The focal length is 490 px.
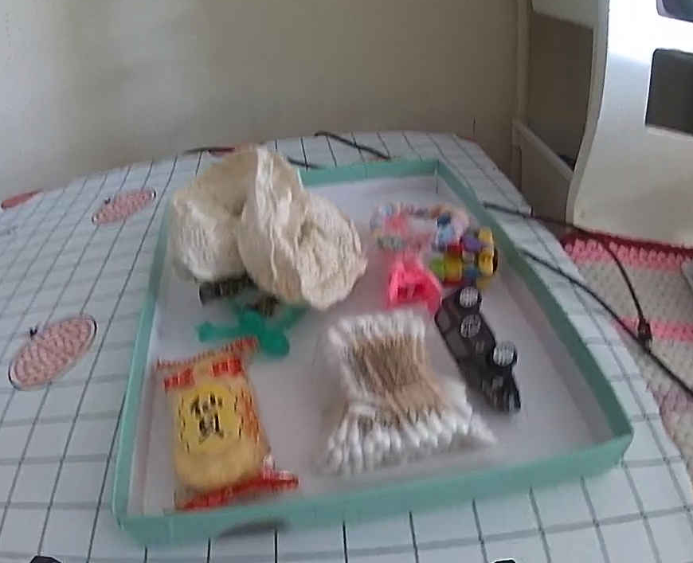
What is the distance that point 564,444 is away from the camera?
22.2 cm

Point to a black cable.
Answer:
(680,381)

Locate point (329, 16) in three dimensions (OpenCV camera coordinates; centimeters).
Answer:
(-0.7, -33.2, 54.3)

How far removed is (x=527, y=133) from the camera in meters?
0.569

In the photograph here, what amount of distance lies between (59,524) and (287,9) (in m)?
0.575

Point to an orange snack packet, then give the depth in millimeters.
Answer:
(217, 426), 199 millimeters

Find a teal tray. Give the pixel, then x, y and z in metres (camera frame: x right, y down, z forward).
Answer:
(540, 474), at (0.090, 0.080, 0.196)

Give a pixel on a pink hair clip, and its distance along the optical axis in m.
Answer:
(413, 283), 0.285 m

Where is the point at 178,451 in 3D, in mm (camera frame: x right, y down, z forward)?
(-72, 71, 192)

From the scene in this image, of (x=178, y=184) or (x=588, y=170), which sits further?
(x=178, y=184)

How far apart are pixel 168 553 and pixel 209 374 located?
87mm

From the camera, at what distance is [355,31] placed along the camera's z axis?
55.7 cm

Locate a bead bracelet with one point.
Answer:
[452, 232]

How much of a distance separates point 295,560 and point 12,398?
215mm

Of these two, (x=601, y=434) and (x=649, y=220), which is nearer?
(x=601, y=434)

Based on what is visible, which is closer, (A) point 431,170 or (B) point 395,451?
(B) point 395,451

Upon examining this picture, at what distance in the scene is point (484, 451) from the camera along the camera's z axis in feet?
0.716

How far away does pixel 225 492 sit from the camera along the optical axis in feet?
0.595

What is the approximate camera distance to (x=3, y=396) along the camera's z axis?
0.258 m

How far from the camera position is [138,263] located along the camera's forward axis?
0.370 meters

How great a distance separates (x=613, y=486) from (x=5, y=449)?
0.336 meters

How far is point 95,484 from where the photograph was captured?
0.207 meters
